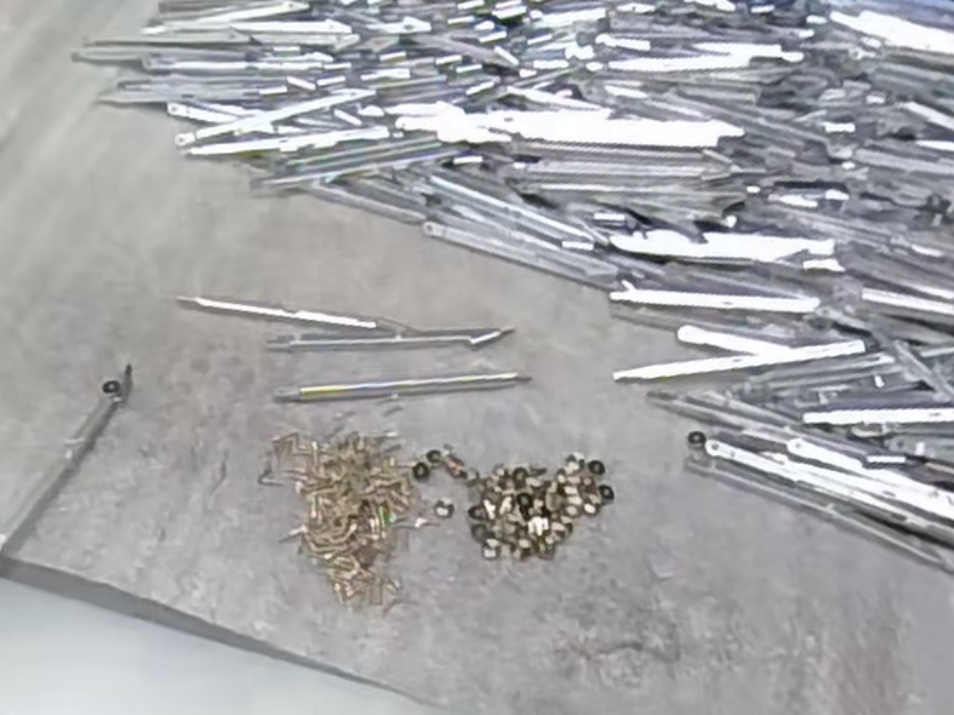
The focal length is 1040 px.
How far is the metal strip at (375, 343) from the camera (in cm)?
39.8
